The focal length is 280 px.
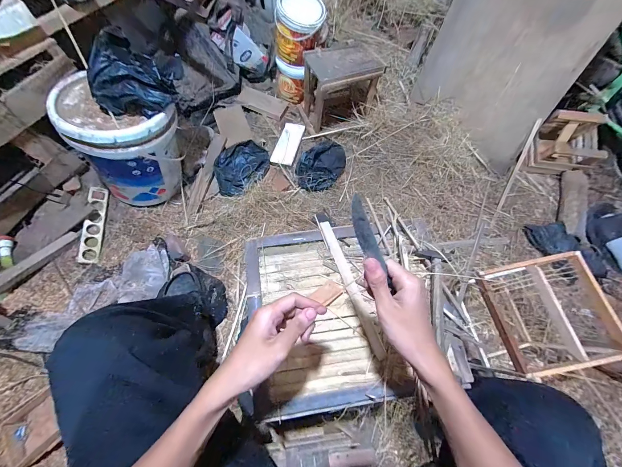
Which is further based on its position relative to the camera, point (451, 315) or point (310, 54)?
point (310, 54)

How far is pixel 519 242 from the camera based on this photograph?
3.232 ft

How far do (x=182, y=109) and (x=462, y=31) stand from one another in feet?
3.721

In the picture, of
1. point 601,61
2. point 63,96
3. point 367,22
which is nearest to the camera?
point 63,96

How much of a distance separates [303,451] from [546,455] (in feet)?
1.190

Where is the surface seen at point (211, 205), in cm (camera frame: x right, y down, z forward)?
(-37.6, -10.5, 103.9)

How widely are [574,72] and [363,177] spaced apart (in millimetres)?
761

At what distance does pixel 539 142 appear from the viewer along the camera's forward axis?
1.066 m

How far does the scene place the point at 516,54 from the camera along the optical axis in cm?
96.9

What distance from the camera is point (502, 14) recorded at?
93.0 centimetres

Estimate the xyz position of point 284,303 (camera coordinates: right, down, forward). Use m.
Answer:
(-0.031, 0.084, 0.328)

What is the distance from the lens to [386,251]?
59.3 centimetres

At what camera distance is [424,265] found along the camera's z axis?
1.909 ft

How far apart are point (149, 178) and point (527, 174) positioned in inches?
56.72

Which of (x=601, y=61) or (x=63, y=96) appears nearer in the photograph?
(x=63, y=96)

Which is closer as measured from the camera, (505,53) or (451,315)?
(451,315)

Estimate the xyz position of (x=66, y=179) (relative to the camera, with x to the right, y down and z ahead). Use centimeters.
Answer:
(-85.7, -18.9, 96.3)

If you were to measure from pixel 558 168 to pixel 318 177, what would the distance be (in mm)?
999

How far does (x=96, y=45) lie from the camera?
2.245 feet

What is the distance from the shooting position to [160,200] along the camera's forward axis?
3.315 feet

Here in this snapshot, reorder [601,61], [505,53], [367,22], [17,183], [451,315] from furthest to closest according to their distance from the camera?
1. [367,22]
2. [601,61]
3. [505,53]
4. [17,183]
5. [451,315]

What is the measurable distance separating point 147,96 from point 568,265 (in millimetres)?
1112

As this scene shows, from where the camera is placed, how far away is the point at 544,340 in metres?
0.819
